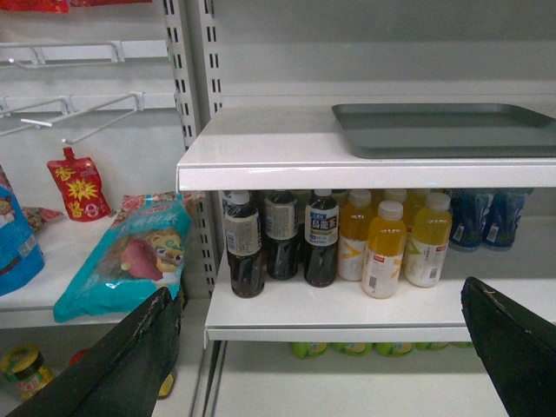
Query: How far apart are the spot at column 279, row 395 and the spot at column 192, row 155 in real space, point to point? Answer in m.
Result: Around 0.57 metres, point to point.
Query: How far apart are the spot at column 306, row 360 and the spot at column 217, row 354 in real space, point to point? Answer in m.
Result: Around 0.23 metres, point to point.
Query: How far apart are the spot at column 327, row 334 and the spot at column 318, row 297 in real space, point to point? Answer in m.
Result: Around 0.08 metres, point to point.
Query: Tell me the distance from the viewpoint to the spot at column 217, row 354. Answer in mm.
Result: The depth is 885 millimetres.
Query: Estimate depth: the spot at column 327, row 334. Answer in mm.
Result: Roughly 606 millimetres from the viewpoint.
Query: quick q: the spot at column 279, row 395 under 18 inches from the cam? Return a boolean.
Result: False
